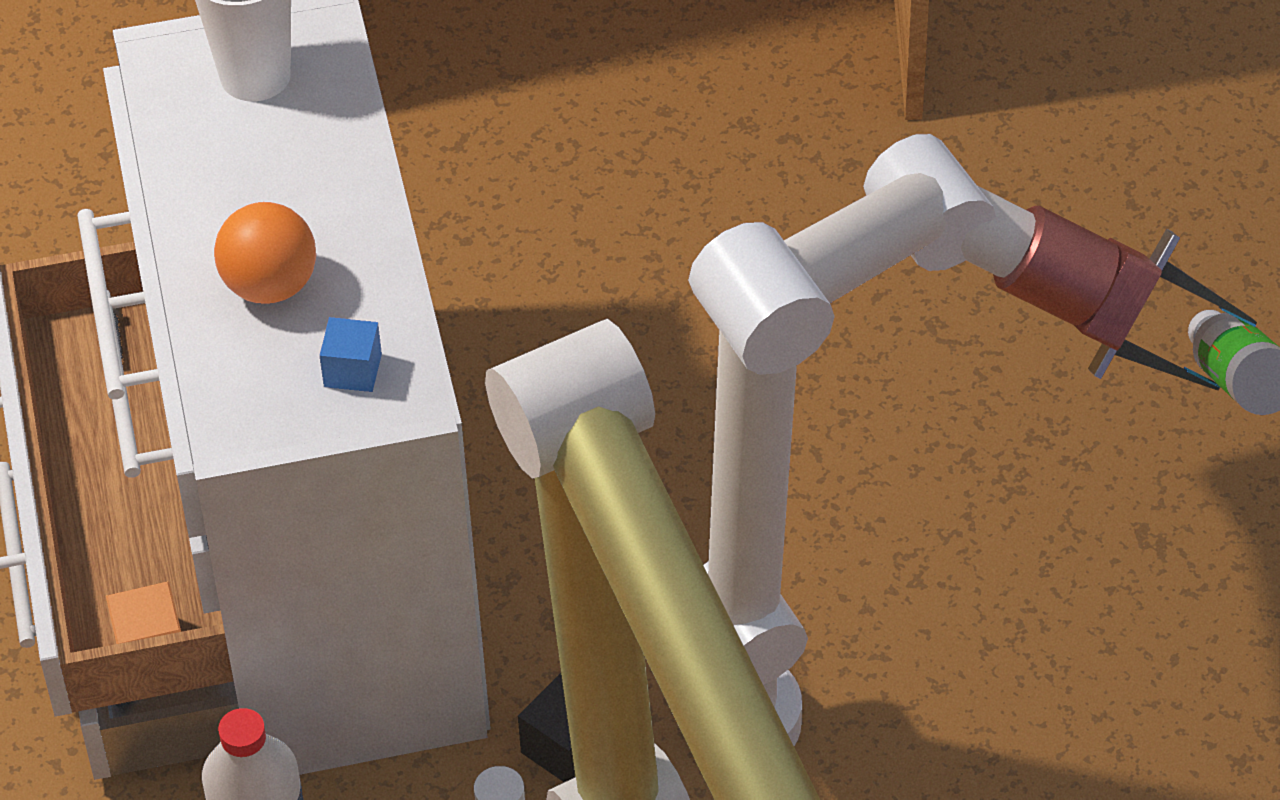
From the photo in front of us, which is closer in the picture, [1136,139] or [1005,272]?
[1005,272]

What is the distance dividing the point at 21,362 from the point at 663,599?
0.765 meters

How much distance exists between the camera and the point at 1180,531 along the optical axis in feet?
9.047

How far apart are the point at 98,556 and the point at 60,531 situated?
0.121 feet

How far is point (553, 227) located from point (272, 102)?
440 millimetres

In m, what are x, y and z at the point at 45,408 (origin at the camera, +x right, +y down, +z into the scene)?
(-0.436, 0.006, 2.724)

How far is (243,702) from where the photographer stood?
2.557m

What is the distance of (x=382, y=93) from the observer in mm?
3054

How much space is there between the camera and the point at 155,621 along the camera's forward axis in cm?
254.7

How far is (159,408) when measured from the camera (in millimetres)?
2722

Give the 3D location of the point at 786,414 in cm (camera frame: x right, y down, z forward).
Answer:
(9.3, 0.9, 236.3)

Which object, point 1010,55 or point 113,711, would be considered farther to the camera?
point 1010,55

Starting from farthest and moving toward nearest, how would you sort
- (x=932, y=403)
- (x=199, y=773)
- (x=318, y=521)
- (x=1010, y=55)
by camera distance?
(x=1010, y=55)
(x=932, y=403)
(x=199, y=773)
(x=318, y=521)

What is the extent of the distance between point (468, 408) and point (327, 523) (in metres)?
0.433

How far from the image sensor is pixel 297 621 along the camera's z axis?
98.39 inches

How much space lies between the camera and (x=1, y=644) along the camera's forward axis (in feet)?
8.912

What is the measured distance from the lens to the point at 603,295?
2.913 metres

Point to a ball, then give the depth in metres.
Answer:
(265,252), 2.401 metres
